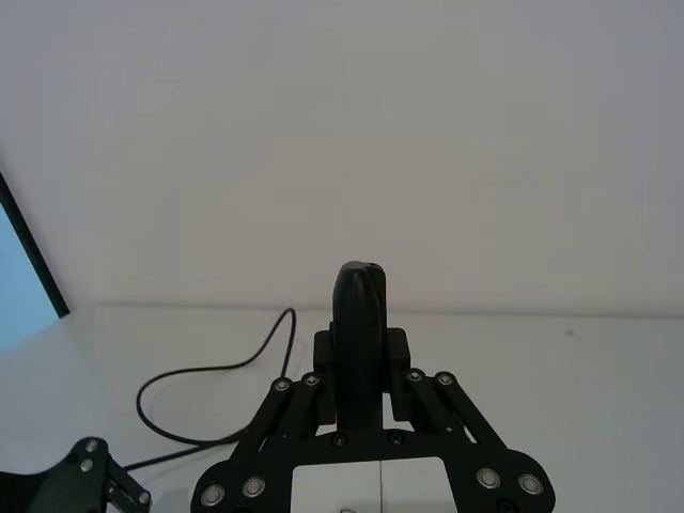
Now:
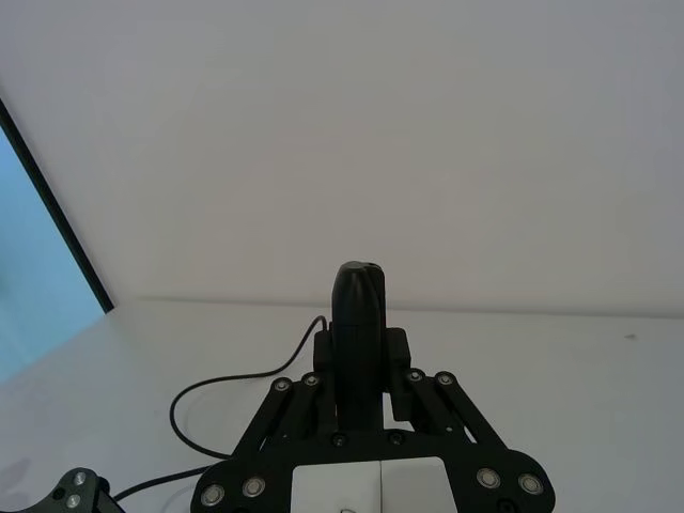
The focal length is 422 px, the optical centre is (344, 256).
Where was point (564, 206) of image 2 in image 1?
[511, 208]
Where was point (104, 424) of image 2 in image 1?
[64, 418]
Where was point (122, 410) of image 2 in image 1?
[84, 405]
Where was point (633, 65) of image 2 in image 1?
[565, 84]
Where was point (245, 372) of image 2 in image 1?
[211, 365]
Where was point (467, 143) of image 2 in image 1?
[425, 149]
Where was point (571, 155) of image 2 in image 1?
[516, 161]
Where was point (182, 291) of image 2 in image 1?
[145, 294]
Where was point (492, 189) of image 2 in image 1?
[447, 192]
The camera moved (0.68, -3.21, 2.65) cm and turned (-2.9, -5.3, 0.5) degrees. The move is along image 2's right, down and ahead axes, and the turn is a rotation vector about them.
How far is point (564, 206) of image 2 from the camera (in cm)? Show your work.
Same point in image 1: (511, 208)
Lens distortion: small
Without the rotation = (511, 208) rotated by (2.9, 5.3, -0.5) degrees = (559, 182)
Disparity in y = 182 - 206 = -24 px
Pixels from centre = 182 - 256 = -74 px
Depth = (focal length × move down - pixels from centre × move ahead) / disparity = (422 × (-3.21) - (-74) × 2.65) / (-24) = (-1354.62 - (-196.1)) / (-24) = -1158.52 / (-24) = 48.3 cm
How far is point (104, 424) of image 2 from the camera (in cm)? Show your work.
Same point in image 1: (64, 418)
Lens distortion: small
Without the rotation = (64, 418) rotated by (2.9, 5.3, -0.5) degrees = (123, 388)
Disparity in y = 388 - 424 = -36 px
Pixels from centre = 388 - 256 = 132 px
Depth = (focal length × move down - pixels from centre × move ahead) / disparity = (422 × (-3.21) - 132 × 2.65) / (-36) = (-1354.62 - 349.8) / (-36) = -1704.42 / (-36) = 47.3 cm
